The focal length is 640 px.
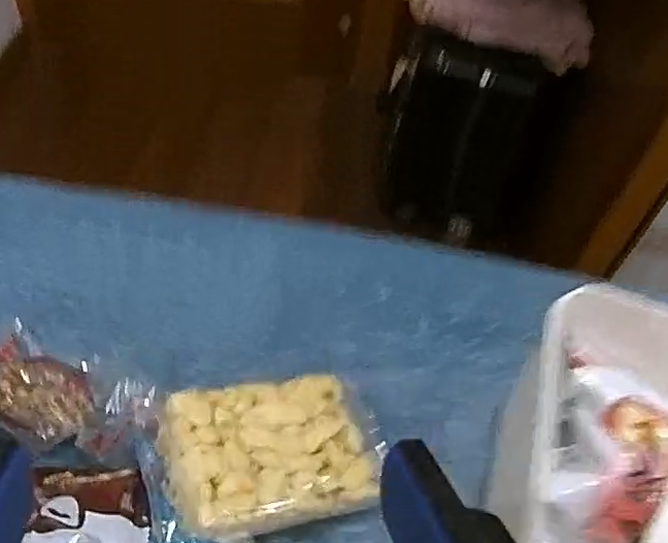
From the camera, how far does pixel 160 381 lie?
299mm

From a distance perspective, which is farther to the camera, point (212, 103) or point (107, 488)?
point (212, 103)

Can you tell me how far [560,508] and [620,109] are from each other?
69.0cm

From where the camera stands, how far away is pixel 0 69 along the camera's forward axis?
4.330ft

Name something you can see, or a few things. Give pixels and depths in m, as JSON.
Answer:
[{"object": "yellow puffed-rice cake", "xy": [265, 456], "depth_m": 0.244}, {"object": "brown nut bar", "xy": [33, 380], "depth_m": 0.264}, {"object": "black suitcase", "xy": [471, 127], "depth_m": 0.992}]

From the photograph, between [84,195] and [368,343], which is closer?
[368,343]

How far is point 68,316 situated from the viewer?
1.023 ft

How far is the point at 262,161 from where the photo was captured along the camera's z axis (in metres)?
1.287

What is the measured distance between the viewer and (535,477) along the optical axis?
21.5 centimetres

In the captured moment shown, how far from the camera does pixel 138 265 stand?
0.335 m

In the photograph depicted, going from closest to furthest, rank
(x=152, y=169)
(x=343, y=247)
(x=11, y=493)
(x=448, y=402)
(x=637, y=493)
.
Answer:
1. (x=11, y=493)
2. (x=637, y=493)
3. (x=448, y=402)
4. (x=343, y=247)
5. (x=152, y=169)

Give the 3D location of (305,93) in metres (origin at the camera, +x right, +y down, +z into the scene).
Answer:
(-0.057, -0.409, 1.419)

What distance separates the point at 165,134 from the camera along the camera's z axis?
1301mm

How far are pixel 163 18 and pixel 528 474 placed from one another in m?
1.410

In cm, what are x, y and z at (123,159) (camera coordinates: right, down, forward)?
(-43.5, -23.7, 125.2)

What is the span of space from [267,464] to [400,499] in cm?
14.8

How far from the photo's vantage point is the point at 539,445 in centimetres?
22.3

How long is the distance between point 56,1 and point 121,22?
0.586ft
